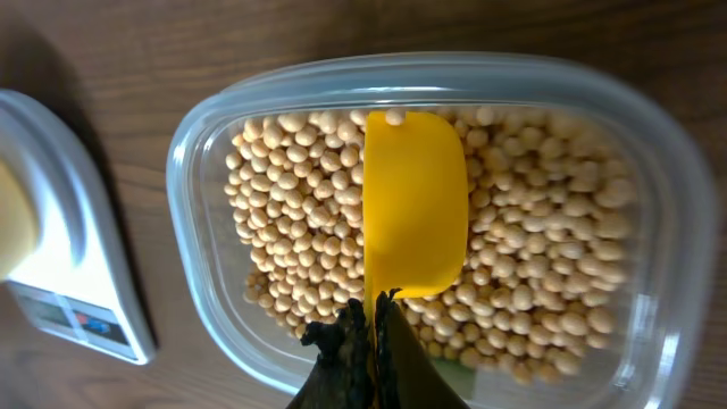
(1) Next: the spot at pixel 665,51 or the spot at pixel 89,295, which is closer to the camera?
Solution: The spot at pixel 665,51
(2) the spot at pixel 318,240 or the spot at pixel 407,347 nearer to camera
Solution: The spot at pixel 407,347
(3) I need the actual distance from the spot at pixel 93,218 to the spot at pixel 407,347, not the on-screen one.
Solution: Approximately 26.8 centimetres
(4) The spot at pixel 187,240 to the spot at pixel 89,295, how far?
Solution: Approximately 21.3 centimetres
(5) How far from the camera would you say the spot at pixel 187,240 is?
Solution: Approximately 14.3 centimetres
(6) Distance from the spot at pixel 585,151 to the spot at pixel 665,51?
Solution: Approximately 6.5 centimetres
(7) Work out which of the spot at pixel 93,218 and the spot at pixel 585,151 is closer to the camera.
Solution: The spot at pixel 585,151
